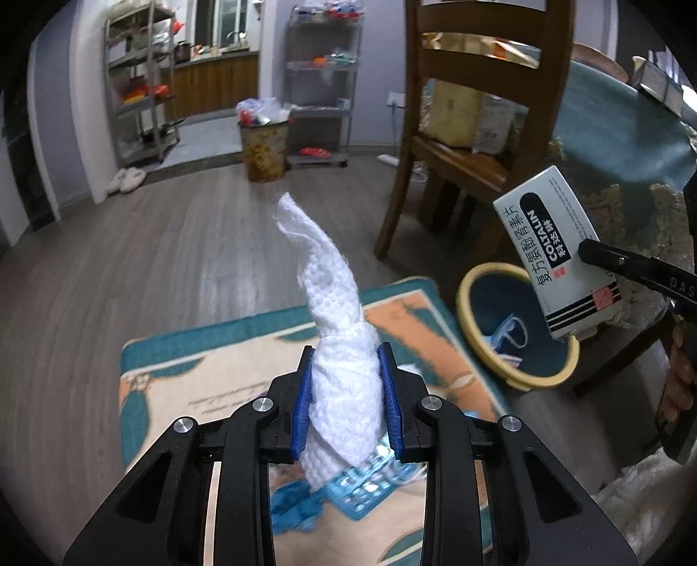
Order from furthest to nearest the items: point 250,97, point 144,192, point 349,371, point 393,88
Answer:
point 250,97
point 393,88
point 144,192
point 349,371

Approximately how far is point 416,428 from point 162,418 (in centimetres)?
33.0

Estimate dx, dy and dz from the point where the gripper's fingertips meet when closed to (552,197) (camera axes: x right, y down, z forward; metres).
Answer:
(0.161, -0.106, 0.029)

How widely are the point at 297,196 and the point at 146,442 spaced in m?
1.04

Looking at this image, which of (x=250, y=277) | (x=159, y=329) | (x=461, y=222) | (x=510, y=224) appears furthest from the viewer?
(x=461, y=222)

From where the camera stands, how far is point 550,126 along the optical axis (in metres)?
0.26

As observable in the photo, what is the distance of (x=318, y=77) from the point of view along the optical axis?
1.05 meters

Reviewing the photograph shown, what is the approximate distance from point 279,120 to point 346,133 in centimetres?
40.8

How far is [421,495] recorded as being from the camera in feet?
0.73

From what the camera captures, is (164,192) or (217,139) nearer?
(164,192)

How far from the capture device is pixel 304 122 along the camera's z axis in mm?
1188

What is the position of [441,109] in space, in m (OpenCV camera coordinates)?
(0.192, -0.373, 0.446)

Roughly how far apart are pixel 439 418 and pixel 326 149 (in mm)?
1491

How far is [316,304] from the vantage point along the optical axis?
11.4cm

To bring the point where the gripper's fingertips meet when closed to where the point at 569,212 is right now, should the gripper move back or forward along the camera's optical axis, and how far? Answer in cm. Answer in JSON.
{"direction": "forward", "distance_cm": 1.9}

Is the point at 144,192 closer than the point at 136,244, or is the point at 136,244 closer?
the point at 136,244

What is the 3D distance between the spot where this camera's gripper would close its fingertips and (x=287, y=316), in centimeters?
25.9

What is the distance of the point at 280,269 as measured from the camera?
0.77 metres

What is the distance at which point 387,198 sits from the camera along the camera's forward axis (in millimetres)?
1137

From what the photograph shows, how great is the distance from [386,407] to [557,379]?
1.247ft

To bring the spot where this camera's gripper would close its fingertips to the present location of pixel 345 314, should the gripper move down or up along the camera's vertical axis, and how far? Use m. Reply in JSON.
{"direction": "up", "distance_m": 0.023}

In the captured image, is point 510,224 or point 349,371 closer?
point 349,371

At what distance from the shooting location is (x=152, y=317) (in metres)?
0.60

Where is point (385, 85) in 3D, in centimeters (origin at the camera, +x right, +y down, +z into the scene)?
(20.5, -116.5, 121.5)

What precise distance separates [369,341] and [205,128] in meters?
2.87

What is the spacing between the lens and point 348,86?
1095 millimetres

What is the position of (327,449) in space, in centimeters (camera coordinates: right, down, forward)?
(-0.8, 5.9, 8.5)
